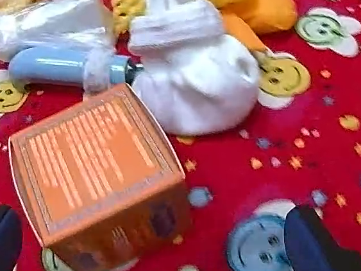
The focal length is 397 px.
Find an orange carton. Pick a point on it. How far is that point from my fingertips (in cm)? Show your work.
Where the fingertips would meet: at (160, 213), depth ≈ 12.9 cm
Orange carton: at (94, 172), depth ≈ 11.8 cm
Ahead = object depth - fingertip depth = 11.8 - 12.9 = -1.1 cm
Right of the fingertips ≈ -2.0 cm
Down from the fingertips ≈ -1.6 cm
Total distance = √(ahead² + right² + down²) = √((-1.1)² + (-2.0)² + (-1.6)²) = 2.8 cm
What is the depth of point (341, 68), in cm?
18.0
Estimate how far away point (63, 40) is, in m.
0.20
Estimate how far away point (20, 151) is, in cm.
12.6
